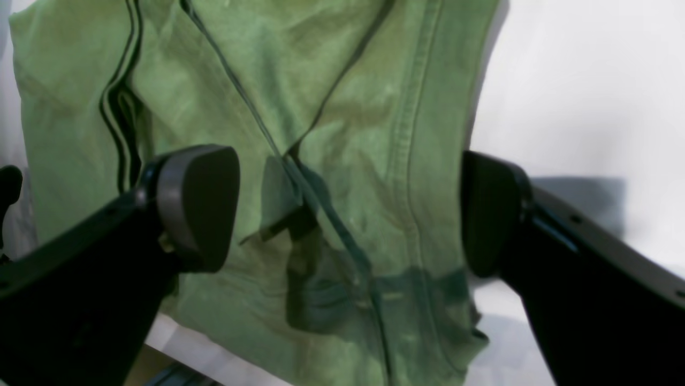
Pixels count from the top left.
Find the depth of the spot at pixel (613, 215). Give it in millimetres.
90 millimetres
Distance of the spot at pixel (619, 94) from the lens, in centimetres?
8.2 centimetres
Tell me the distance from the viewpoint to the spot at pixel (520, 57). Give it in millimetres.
90 millimetres
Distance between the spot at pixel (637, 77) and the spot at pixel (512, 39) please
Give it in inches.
1.4 inches
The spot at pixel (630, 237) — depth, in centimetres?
9.0 centimetres
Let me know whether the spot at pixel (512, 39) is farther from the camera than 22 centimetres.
no
